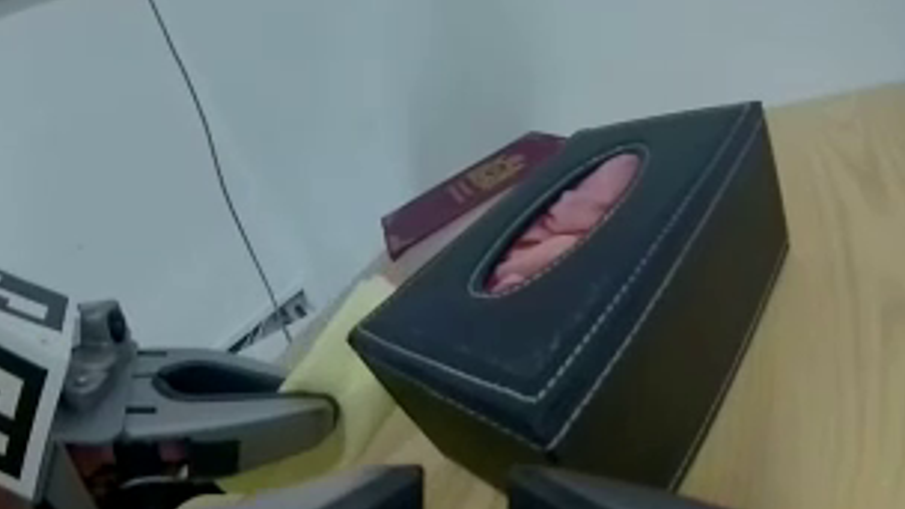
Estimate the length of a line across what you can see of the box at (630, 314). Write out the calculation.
True size ≈ 13.6 cm
Edges: (520, 186), (713, 409)
Size in pixels = √((713 - 520)² + (409 - 186)²) = 295 px
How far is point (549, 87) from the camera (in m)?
0.521
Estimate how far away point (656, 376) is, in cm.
14.6
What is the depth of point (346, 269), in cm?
95.8
